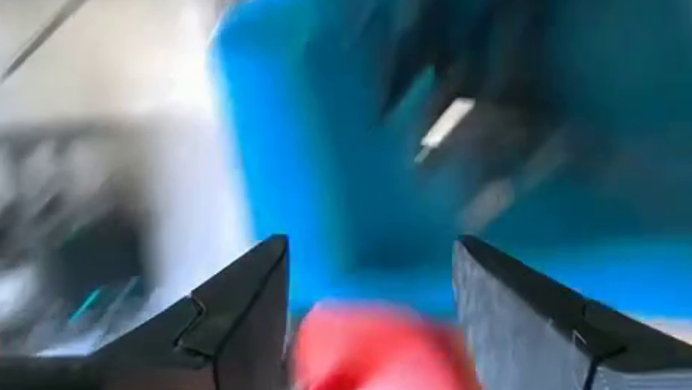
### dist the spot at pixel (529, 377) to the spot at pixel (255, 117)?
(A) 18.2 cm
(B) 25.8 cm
B

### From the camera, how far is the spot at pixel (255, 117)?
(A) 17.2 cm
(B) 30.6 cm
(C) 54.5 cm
B

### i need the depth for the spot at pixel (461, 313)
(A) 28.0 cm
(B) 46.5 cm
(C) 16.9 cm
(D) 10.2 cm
D

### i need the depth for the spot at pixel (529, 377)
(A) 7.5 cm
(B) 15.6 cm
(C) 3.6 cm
A

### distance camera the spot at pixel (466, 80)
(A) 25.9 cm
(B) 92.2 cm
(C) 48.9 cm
A

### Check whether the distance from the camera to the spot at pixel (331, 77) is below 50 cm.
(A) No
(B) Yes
B

